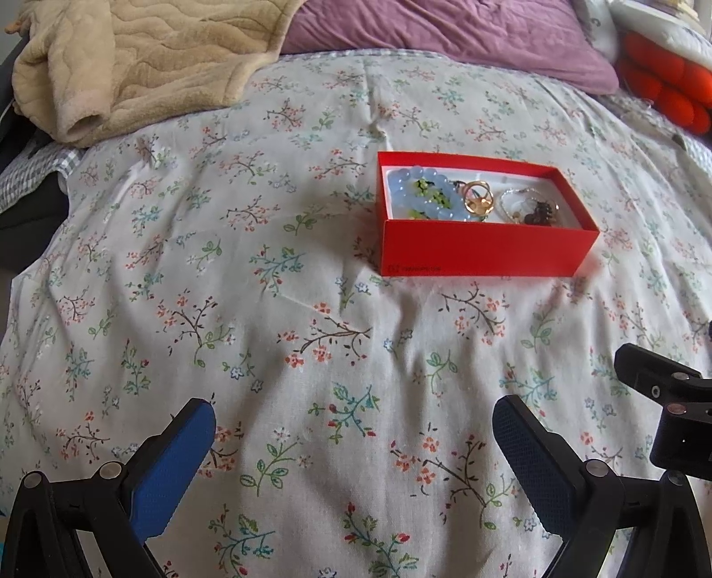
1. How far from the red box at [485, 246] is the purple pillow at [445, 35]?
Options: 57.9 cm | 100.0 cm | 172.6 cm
57.9 cm
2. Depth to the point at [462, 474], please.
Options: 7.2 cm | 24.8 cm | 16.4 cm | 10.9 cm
16.4 cm
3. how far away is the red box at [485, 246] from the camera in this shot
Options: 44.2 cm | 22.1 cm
22.1 cm
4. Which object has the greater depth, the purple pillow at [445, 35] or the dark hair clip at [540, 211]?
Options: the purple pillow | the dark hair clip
the purple pillow
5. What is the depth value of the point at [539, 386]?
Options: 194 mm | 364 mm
194 mm
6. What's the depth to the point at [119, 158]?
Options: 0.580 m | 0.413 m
0.413 m
